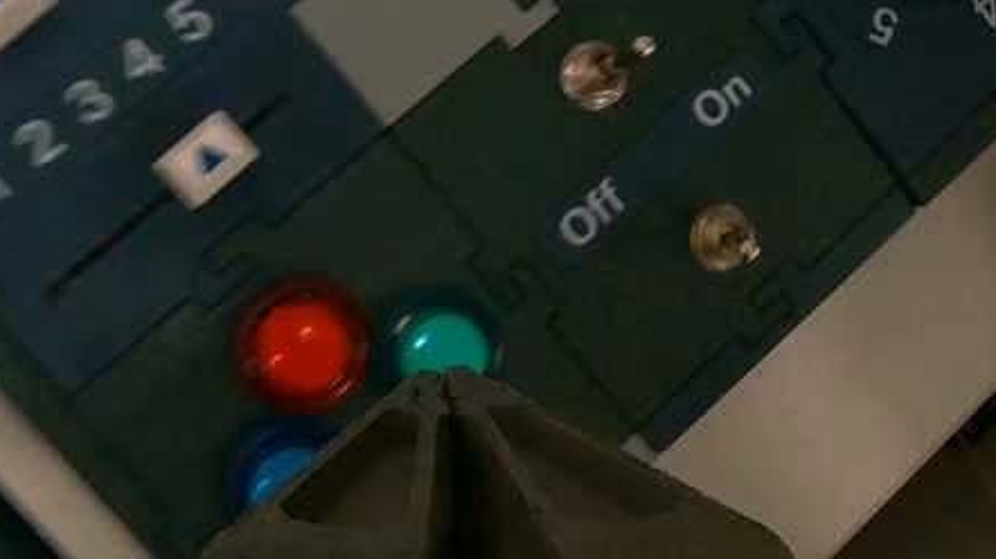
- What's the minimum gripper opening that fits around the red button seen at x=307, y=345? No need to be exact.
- About 3 cm across.
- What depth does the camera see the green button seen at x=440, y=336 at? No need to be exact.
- Depth: 23 cm.
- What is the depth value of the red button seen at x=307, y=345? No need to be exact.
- 23 cm.
